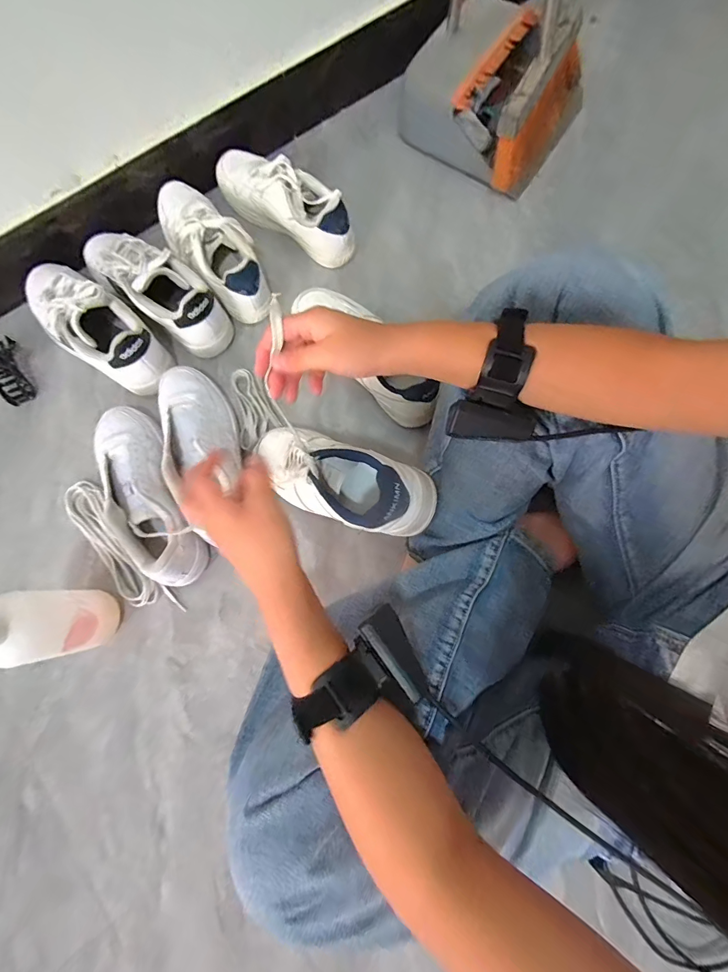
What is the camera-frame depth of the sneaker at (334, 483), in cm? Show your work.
Edge pixels: (254, 449), (436, 510)
Real size parallel to the image plane ≈ 21.5 cm
Size in the image = √((436 - 254)² + (510 - 449)²) = 192 px
Focal length ≈ 420 px
Depth = focal length · real size / size in the image = 420 · 21.5 / 192 = 47.0 cm
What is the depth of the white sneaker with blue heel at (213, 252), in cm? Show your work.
Edge pixels: (159, 189), (269, 306)
Real size parallel to the image plane ≈ 23.1 cm
Size in the image = √((269 - 159)² + (306 - 189)²) = 161 px
Depth = focal length · real size / size in the image = 420 · 23.1 / 161 = 60.3 cm
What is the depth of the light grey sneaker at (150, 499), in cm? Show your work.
Edge pixels: (109, 409), (183, 587)
Real size parallel to the image plane ≈ 24.7 cm
Size in the image = √((183 - 109)² + (587 - 409)²) = 193 px
Depth = focal length · real size / size in the image = 420 · 24.7 / 193 = 53.8 cm
